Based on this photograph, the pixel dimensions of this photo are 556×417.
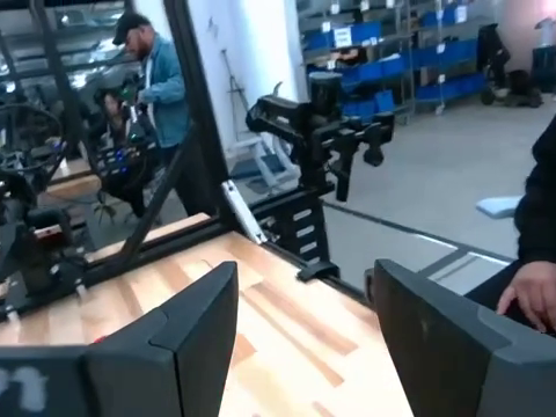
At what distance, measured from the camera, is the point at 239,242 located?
28.75 inches

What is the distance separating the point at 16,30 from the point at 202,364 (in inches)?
169.01

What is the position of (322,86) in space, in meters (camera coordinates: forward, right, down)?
(0.734, 0.087, -0.238)

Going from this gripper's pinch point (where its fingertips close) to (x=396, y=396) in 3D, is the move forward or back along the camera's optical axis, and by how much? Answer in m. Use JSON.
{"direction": "forward", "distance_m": 0.233}

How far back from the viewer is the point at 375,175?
361.1 centimetres

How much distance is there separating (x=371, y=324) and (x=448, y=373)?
391 mm

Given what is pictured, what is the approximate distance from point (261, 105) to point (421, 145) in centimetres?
370.0

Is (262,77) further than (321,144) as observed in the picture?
Yes

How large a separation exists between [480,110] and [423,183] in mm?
2896

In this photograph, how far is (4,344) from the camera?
54.0 cm

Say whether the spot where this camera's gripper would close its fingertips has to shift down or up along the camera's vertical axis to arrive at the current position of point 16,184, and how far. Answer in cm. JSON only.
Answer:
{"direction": "up", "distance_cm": 5.6}

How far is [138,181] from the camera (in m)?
2.734

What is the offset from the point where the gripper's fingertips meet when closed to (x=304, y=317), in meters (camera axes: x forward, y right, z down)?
(0.364, 0.024, 0.118)

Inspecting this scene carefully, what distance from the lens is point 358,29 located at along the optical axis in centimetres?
407.4

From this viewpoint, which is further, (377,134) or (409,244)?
(409,244)

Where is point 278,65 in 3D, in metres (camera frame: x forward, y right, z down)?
(3.746, 0.006, -1.424)

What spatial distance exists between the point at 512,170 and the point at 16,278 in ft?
11.199

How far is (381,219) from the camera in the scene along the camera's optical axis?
2668 millimetres

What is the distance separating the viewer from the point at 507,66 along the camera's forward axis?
174.01 inches

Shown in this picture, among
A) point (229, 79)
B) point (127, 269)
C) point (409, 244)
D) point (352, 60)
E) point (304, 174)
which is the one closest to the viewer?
point (127, 269)

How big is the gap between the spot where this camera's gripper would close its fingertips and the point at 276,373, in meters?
0.323

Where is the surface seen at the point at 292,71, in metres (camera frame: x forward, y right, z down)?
(3.790, 0.146, -1.382)

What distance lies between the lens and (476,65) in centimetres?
457.7

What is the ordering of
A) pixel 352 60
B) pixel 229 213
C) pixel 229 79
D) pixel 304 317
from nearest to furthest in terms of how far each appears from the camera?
pixel 304 317 → pixel 229 213 → pixel 229 79 → pixel 352 60

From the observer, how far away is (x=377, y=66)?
4196 mm

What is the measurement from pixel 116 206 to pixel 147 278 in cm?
303.1

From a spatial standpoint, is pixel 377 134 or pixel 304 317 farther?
pixel 377 134
